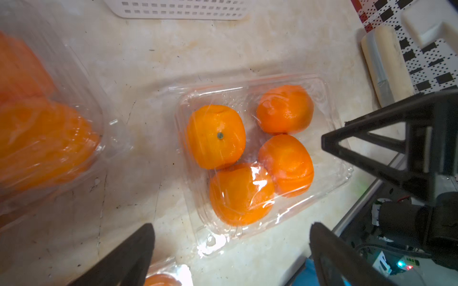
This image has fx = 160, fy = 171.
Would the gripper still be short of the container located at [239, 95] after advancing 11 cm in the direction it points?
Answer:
yes
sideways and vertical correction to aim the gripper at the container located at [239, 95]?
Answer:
1.3 cm right / 3.3 cm up
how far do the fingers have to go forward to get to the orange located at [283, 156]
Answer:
roughly 9.9 cm
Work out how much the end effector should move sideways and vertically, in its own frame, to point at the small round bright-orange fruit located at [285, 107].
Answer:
6.8 cm right / 3.2 cm up
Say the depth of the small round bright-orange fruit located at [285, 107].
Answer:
roughly 20.2 cm
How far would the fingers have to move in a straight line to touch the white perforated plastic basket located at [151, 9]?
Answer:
roughly 28.2 cm
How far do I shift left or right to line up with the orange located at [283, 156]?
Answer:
6.2 cm right
